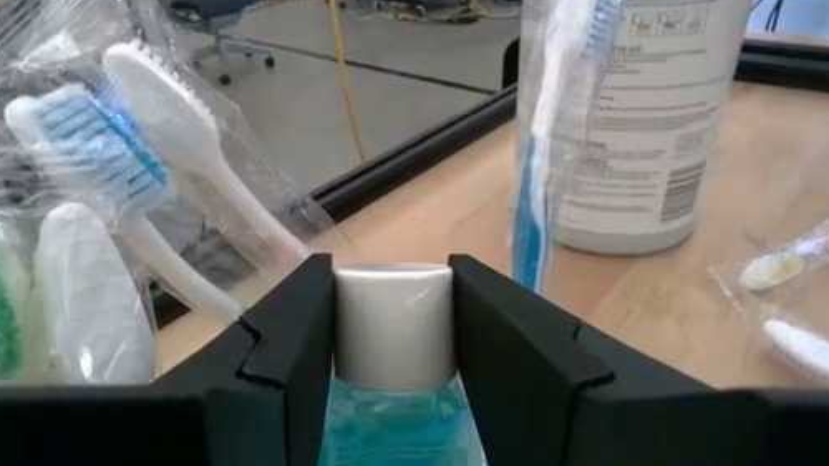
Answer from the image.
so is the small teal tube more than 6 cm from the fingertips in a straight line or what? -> No.
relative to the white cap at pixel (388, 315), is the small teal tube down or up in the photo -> Down.
